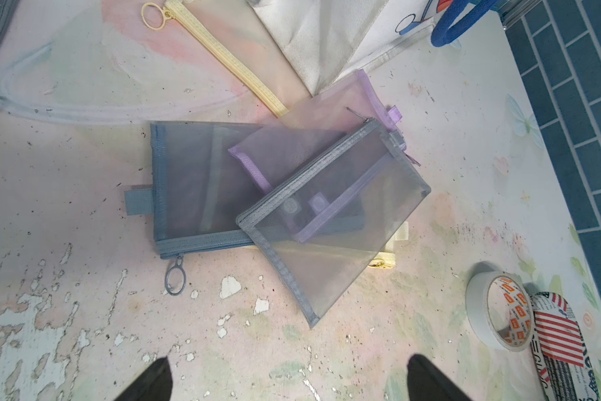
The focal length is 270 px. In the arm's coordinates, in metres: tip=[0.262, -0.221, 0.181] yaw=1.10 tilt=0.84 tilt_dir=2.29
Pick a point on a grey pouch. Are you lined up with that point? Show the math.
Grey pouch: pixel (318, 249)
Spot straight below the gripper: (217, 319)
Gap right in the image ≈ 0.097 m
Gap up in the image ≈ 0.062 m
Image right, in the arm's axes = (cos(yaw), sin(yaw)) = (cos(1.10), sin(1.10)) = (0.454, 0.891)
Image up, in the arm's axes = (-sin(yaw), cos(yaw)) = (-0.891, 0.454)
Move = gap right × image right + gap up × image up = 0.097 × (0.454, 0.891) + 0.062 × (-0.891, 0.454) = (-0.011, 0.115) m
New position = tip + move = (0.262, -0.221) + (-0.011, 0.115) = (0.251, -0.106) m
Distance to move = √((-0.011)² + 0.115²) = 0.116 m
Lined up (within 0.02 m)? 0.116 ≥ 0.02, so no
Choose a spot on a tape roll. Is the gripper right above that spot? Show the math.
Tape roll: pixel (488, 284)
Spot straight below the gripper: (217, 319)
Gap right in the image ≈ 0.334 m
Gap up in the image ≈ 0.031 m
Image right, in the arm's axes = (cos(yaw), sin(yaw)) = (cos(1.10), sin(1.10)) = (0.454, 0.891)
Image up, in the arm's axes = (-sin(yaw), cos(yaw)) = (-0.891, 0.454)
Move = gap right × image right + gap up × image up = 0.334 × (0.454, 0.891) + 0.031 × (-0.891, 0.454) = (0.124, 0.312) m
New position = tip + move = (0.262, -0.221) + (0.124, 0.312) = (0.386, 0.091) m
Distance to move = √(0.124² + 0.312²) = 0.336 m
Lined up (within 0.02 m)? 0.336 ≥ 0.02, so no
